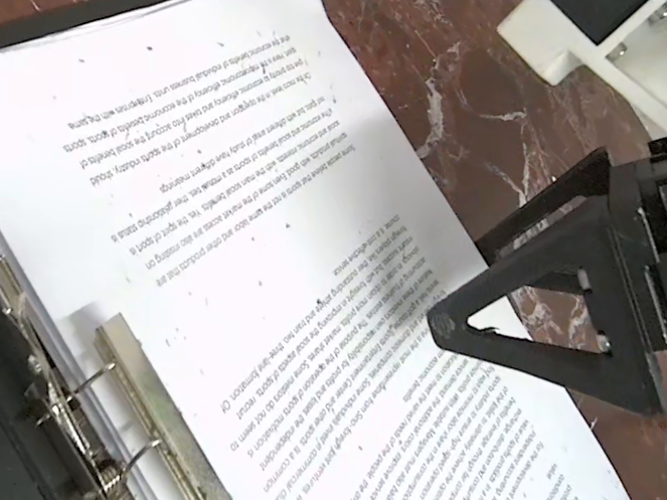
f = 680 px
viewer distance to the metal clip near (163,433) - 190 millimeters
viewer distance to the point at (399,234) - 325 millimeters
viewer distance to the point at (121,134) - 233 millimeters
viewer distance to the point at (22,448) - 181 millimeters
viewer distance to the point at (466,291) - 272 millimeters
